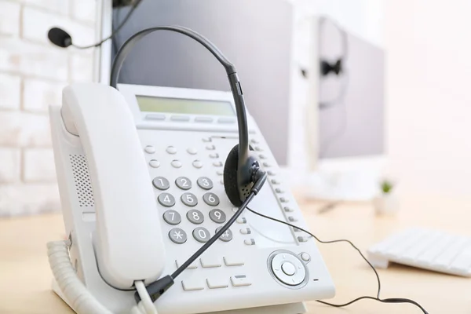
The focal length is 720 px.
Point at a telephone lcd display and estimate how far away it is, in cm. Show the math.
Pixel: (184, 106)
Edges: (137, 103), (233, 109)
Apparent span = sqrt((233 - 137)^2 + (109 - 103)^2) = 96 px
Real span: about 10.6 cm
Distance from the camera = focal length * real span / apparent span = 720 * 10.6 / 96 = 79.5 cm
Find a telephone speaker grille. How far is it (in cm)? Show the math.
Pixel: (82, 180)
Edges: (76, 155), (87, 206)
Apparent span = sqrt((87 - 76)^2 + (206 - 155)^2) = 52 px
Real span: about 4.7 cm
Distance from the camera = focal length * real span / apparent span = 720 * 4.7 / 52 = 65.1 cm
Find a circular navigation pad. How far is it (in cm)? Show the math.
Pixel: (287, 268)
Edges: (270, 254), (304, 283)
Apparent span = sqrt((304 - 270)^2 + (283 - 254)^2) = 45 px
Real span: about 4.1 cm
Distance from the camera = focal length * real span / apparent span = 720 * 4.1 / 45 = 65.6 cm
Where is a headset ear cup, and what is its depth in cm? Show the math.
Pixel: (231, 177)
Edges: (232, 147), (234, 205)
Apparent span = sqrt((234 - 232)^2 + (205 - 147)^2) = 58 px
Real span: about 5.5 cm
Distance from the camera = focal length * real span / apparent span = 720 * 5.5 / 58 = 68.3 cm
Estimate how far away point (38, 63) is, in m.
1.147
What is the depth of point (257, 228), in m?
0.684
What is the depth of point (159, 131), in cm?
72.8
